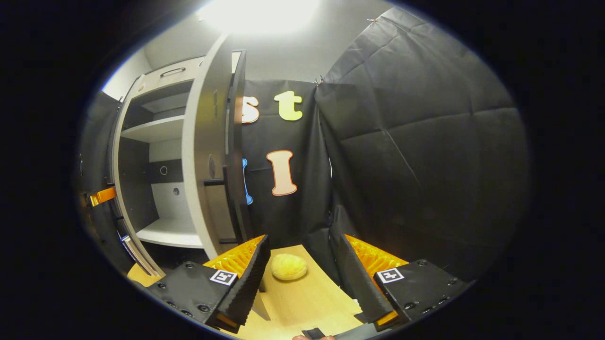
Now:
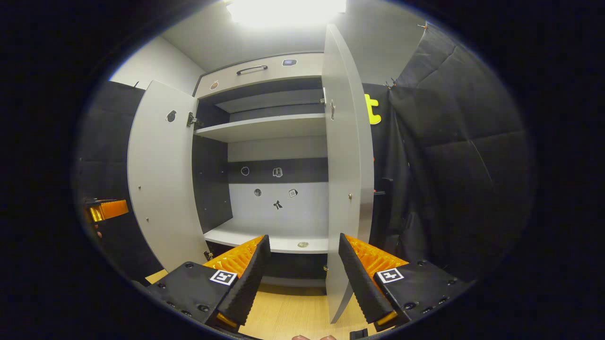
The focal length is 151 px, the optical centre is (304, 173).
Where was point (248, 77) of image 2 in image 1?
[168, 79]
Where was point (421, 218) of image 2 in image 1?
[347, 211]
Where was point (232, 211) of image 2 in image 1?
[157, 211]
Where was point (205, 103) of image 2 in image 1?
[133, 105]
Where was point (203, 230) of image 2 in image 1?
[135, 230]
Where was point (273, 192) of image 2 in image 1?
hidden
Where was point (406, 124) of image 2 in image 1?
[326, 119]
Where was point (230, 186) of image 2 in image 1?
[153, 186]
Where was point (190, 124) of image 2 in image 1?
[122, 126]
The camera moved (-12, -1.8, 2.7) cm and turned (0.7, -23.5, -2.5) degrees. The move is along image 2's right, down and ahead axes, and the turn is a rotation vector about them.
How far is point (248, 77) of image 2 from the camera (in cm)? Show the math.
Same point in image 1: (168, 79)
Lens distortion: too large to triangulate
Depth by eye ~ 37.2 cm
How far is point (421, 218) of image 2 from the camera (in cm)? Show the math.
Same point in image 1: (347, 211)
Lens distortion: too large to triangulate
Depth by eye ~ 67.0 cm
